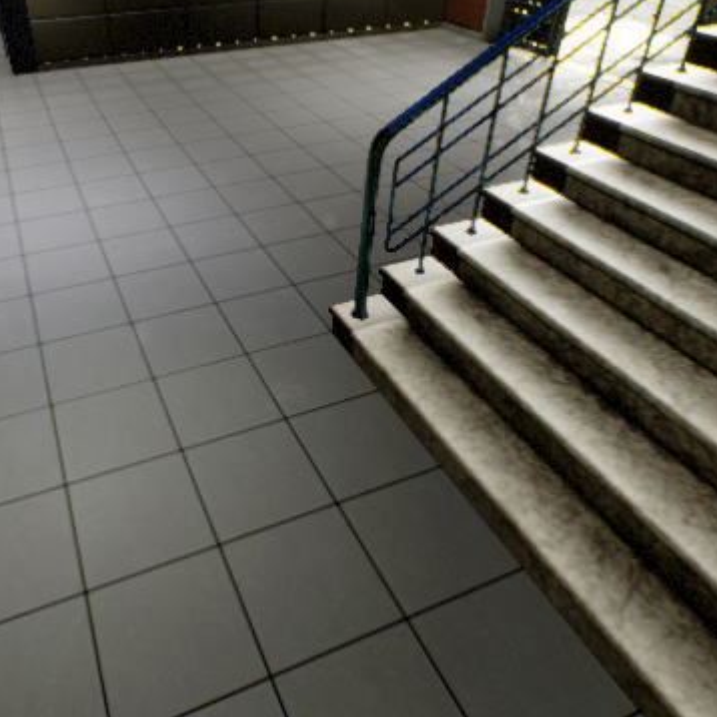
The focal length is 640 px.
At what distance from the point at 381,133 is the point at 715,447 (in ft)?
5.52

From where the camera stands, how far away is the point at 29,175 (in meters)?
4.77

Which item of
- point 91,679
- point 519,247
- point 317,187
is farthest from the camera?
point 317,187

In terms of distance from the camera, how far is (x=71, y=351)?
321cm

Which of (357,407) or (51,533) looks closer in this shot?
(51,533)

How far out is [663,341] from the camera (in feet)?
9.35

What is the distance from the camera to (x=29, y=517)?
2460mm

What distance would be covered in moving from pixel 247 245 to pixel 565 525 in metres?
2.57

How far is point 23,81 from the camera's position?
21.9 ft

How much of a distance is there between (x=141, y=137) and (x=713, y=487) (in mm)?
5052

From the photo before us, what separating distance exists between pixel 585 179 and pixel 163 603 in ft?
8.71

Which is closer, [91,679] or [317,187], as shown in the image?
[91,679]

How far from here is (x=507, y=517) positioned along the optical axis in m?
2.55

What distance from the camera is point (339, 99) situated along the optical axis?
21.8 ft

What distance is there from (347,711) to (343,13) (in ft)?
28.6

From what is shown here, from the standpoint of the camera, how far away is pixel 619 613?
2312mm

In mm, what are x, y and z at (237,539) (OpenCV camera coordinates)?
(-480, 678, 2517)

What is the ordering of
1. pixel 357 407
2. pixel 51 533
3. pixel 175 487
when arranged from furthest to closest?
pixel 357 407
pixel 175 487
pixel 51 533

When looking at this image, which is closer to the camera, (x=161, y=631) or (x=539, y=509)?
(x=161, y=631)

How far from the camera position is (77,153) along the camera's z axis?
16.9 ft

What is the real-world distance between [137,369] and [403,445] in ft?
4.45

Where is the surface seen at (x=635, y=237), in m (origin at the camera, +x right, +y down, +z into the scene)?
(1.24, -0.58, 3.16)

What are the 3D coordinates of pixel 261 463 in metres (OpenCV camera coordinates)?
(-0.43, 0.44, 2.81)
